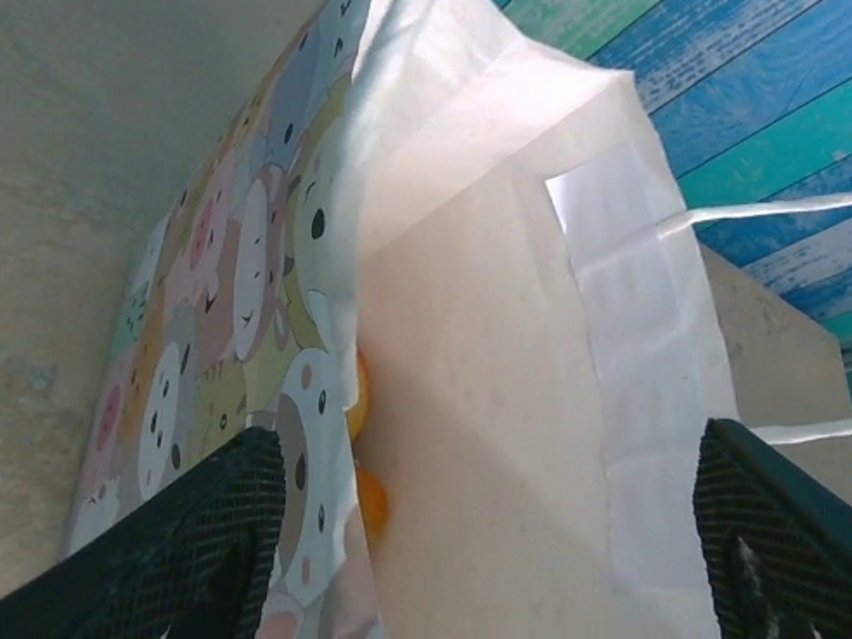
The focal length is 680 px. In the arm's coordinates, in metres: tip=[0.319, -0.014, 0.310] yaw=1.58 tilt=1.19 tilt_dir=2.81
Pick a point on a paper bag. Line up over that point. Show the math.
Paper bag: at (542, 343)
Where the gripper would land: (356, 503)
Gap right in the picture ≈ 0.115 m
Gap up in the picture ≈ 0.087 m
Picture right, in the arm's axes = (cos(yaw), sin(yaw)) = (cos(1.58), sin(1.58)) = (-0.009, 1.000)
Picture up, in the arm's axes = (-sin(yaw), cos(yaw)) = (-1.000, -0.009)
Move = gap right * picture right + gap up * picture up = 0.115 * (-0.009, 1.000) + 0.087 * (-1.000, -0.009) = (-0.088, 0.114) m
Goal = tip + move = (0.319, -0.014) + (-0.088, 0.114) = (0.231, 0.100) m
Distance to move = sqrt((-0.088)^2 + 0.114^2) = 0.144 m
Lined up to begin with (within 0.02 m)? 0.144 >= 0.02, so no
